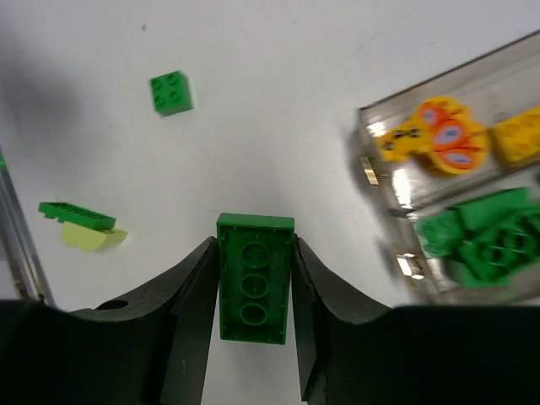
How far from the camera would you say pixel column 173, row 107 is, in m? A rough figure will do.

Pixel column 173, row 107 sits about 0.31 m away.

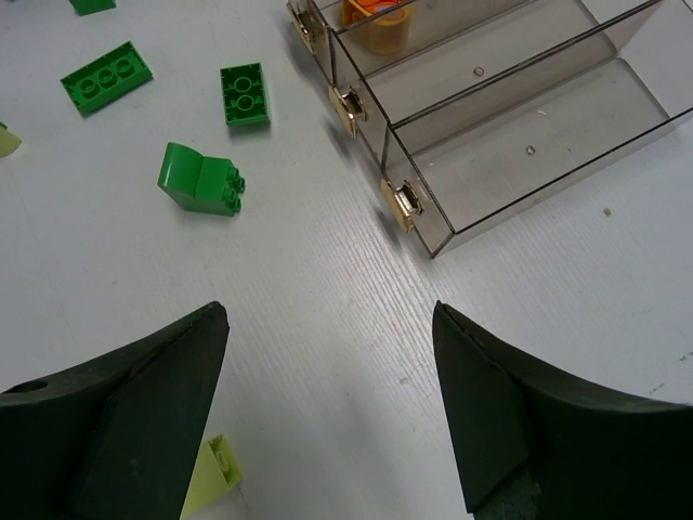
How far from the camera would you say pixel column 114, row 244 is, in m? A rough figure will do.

Pixel column 114, row 244 sits about 0.32 m away.

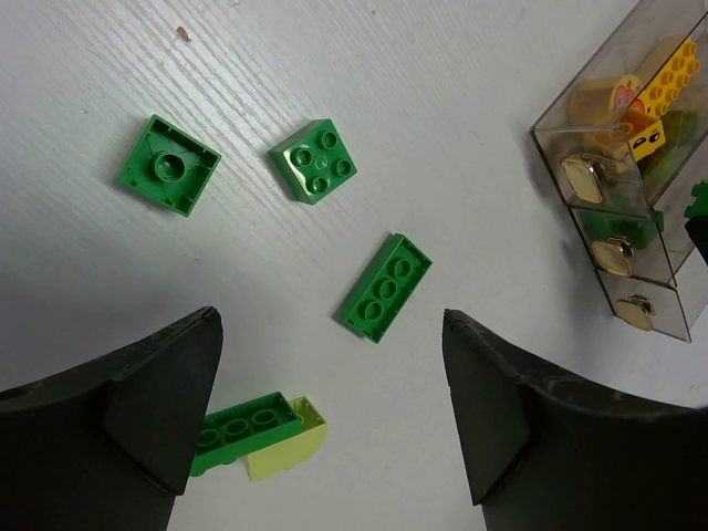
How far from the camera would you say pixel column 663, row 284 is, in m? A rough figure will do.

Pixel column 663, row 284 sits about 0.34 m away.

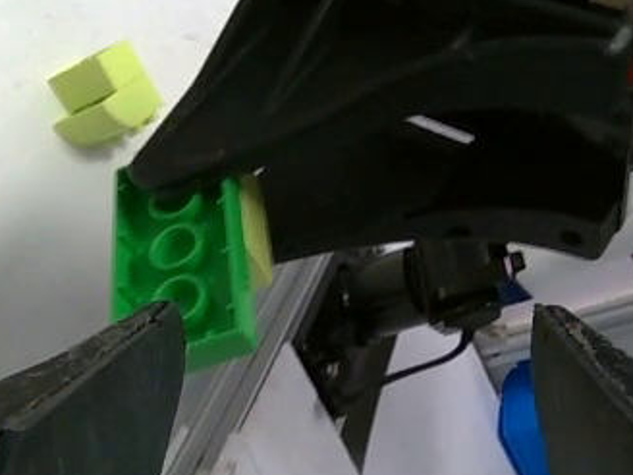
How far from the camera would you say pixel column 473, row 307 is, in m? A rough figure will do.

Pixel column 473, row 307 sits about 0.52 m away.

